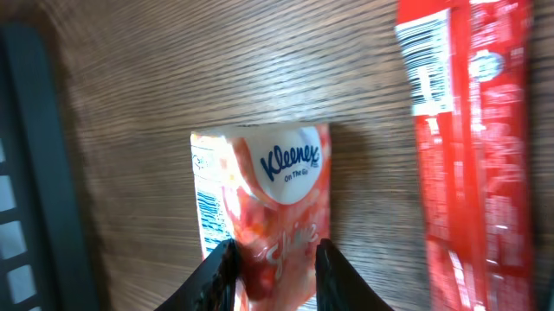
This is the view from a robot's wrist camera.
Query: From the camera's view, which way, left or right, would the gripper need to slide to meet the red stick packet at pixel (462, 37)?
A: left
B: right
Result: B
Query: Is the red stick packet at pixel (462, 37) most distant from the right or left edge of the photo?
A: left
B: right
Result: A
